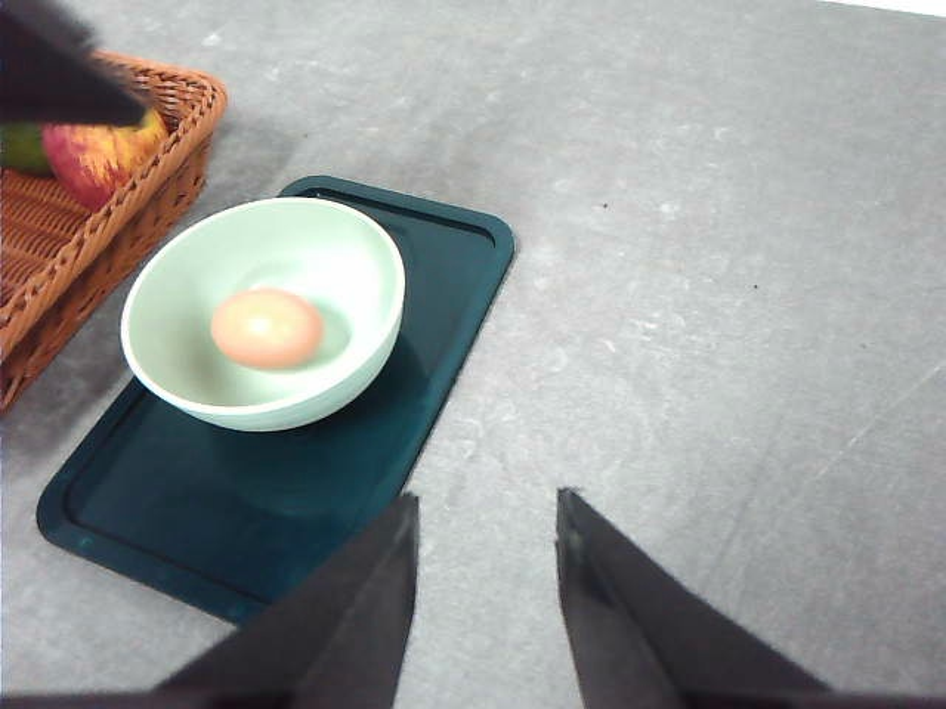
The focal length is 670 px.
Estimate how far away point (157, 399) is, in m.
0.36
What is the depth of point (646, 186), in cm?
44.5
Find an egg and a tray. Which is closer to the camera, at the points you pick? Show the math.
Egg: at (266, 328), depth ≈ 33.3 cm
Tray: at (442, 319), depth ≈ 38.5 cm
Compare the depths: 33.3 < 38.5
Closer: egg
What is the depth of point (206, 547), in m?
0.31
